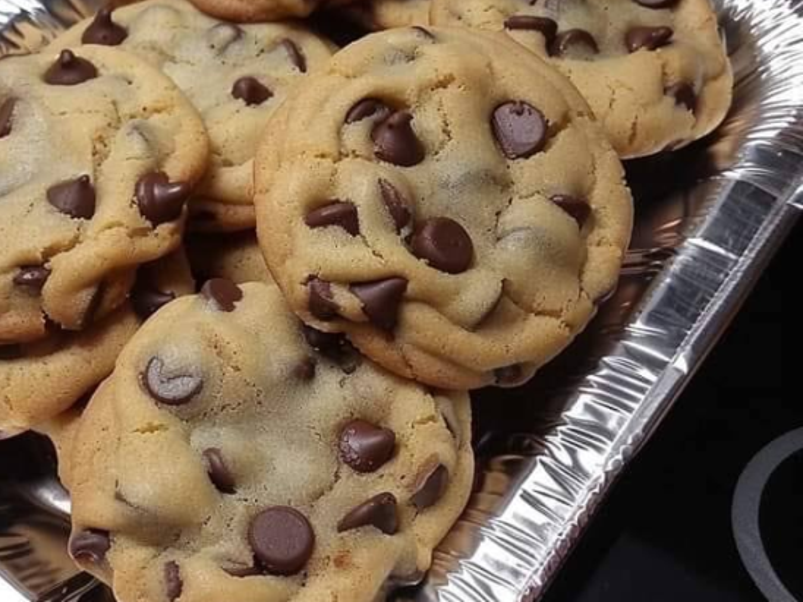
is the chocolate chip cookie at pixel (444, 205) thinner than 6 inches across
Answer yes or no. Yes
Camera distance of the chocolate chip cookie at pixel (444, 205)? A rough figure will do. Roughly 13 inches
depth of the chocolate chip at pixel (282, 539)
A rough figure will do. Roughly 12 inches
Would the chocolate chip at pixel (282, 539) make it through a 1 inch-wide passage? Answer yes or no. Yes
